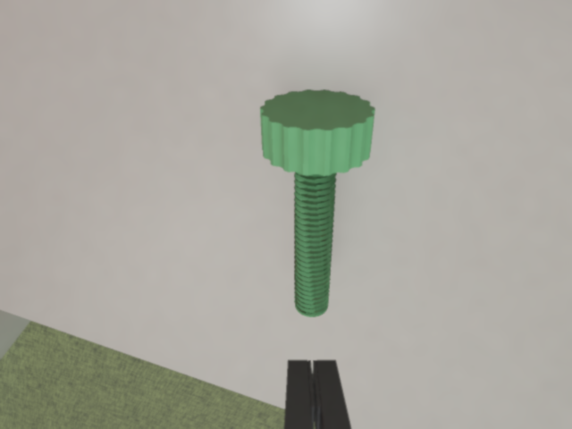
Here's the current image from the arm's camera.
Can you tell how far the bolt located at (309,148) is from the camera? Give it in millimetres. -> approx. 163 millimetres
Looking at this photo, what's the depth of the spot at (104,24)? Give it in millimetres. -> approx. 191 millimetres
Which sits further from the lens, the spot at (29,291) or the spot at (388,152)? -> the spot at (29,291)
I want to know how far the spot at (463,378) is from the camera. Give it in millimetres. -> approx. 304 millimetres
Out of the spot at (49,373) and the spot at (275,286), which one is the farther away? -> the spot at (49,373)
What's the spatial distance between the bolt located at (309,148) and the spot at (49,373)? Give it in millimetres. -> approx. 1880 millimetres
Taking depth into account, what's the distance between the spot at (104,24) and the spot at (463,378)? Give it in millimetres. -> approx. 312 millimetres
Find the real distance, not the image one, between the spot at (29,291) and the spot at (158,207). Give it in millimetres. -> approx. 132 millimetres
